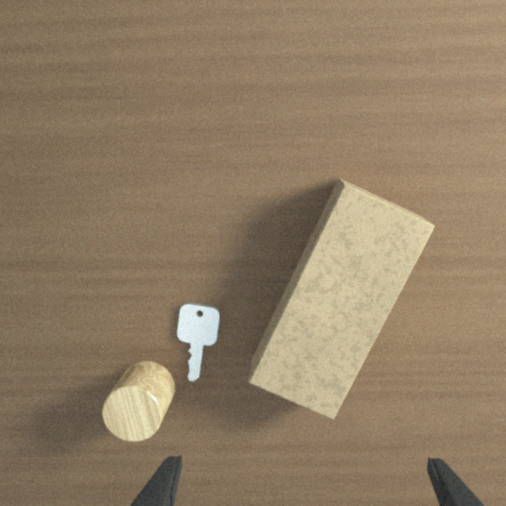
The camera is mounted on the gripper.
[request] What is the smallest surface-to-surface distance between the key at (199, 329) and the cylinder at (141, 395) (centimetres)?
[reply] 0.9 centimeters.
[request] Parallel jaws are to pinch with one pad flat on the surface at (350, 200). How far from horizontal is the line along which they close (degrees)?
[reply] 90 deg.
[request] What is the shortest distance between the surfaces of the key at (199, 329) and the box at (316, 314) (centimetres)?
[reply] 2.3 centimeters.
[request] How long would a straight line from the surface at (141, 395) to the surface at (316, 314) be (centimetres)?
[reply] 10.0 centimeters.
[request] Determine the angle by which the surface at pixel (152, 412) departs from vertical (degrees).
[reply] 90 deg.
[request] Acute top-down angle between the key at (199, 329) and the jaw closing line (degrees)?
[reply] 82 deg.
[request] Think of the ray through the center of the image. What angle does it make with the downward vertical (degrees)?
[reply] 12 deg.
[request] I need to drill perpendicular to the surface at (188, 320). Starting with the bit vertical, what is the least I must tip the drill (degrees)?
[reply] 0 deg.
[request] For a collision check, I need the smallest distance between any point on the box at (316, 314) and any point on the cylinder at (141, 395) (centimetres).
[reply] 4.8 centimeters.
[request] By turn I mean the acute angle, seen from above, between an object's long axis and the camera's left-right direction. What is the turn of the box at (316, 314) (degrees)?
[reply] 66 deg.
